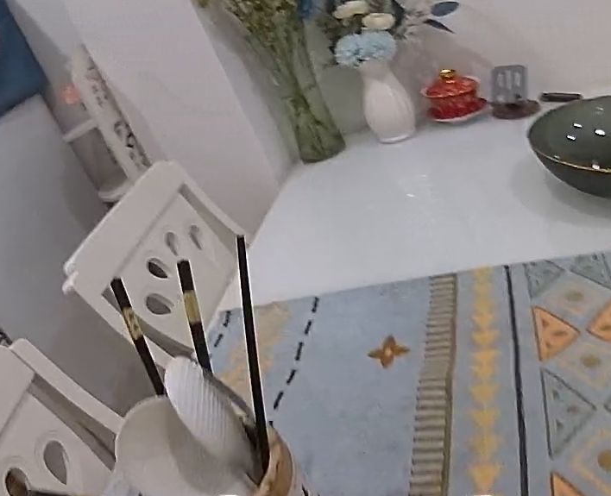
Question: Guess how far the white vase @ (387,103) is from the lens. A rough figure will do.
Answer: I'd say 98 cm.

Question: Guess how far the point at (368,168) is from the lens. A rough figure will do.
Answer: I'd say 96 cm.

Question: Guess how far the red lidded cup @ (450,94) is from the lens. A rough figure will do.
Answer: I'd say 96 cm.

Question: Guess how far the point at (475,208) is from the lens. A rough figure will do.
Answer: I'd say 71 cm.

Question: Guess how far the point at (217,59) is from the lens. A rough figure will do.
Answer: I'd say 93 cm.

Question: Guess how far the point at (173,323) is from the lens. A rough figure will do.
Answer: I'd say 77 cm.

